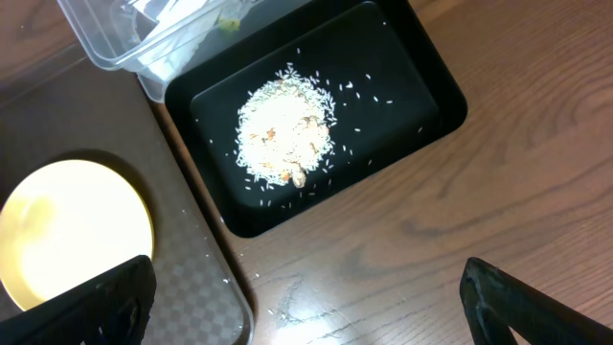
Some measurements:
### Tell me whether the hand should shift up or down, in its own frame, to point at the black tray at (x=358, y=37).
up

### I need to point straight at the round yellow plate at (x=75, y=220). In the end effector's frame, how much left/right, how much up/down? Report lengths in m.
left by 0.271 m, down by 0.133 m

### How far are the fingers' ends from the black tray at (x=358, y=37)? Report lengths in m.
0.323 m

